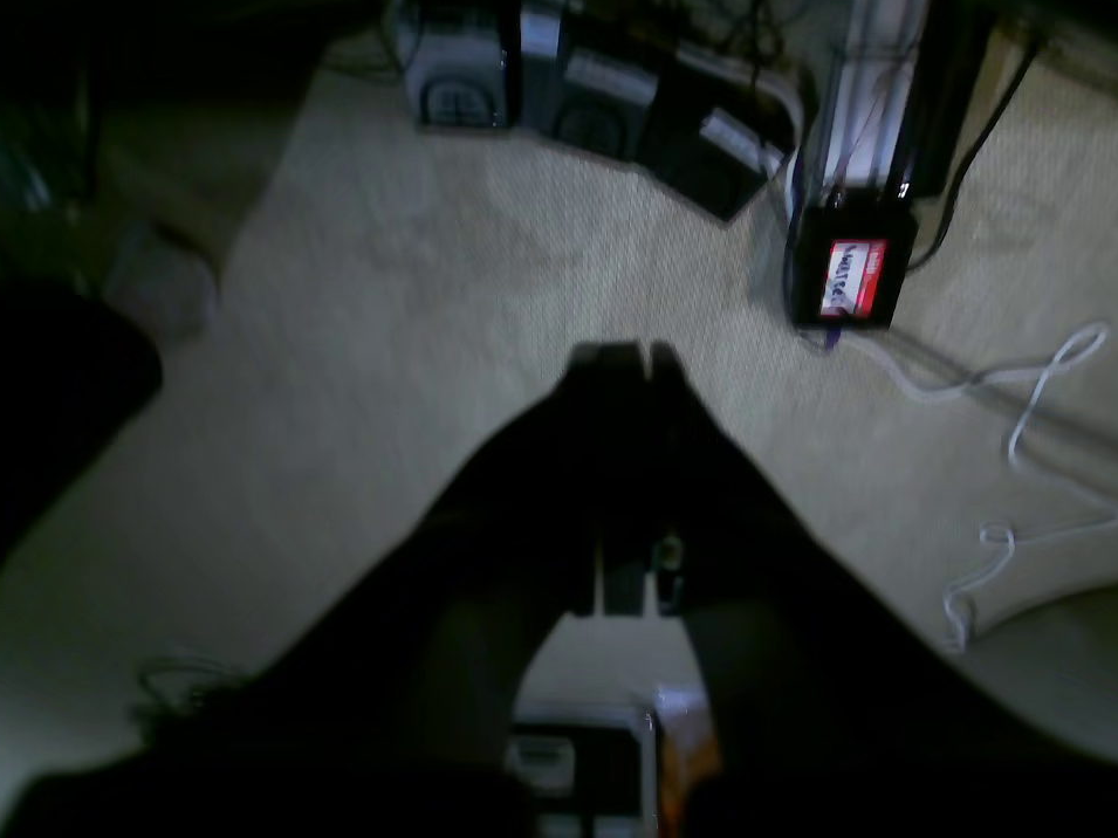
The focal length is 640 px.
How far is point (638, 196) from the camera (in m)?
0.63
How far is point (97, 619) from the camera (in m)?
1.13
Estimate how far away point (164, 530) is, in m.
1.01
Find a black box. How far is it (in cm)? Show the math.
Pixel: (850, 276)
Edges: (791, 264), (905, 264)
Apparent size = 905 - 791 = 114 px
Physical size ≈ 10.6 cm
Distance = focal length * physical size / apparent size = 640 * 10.6 / 114 = 59.5 cm
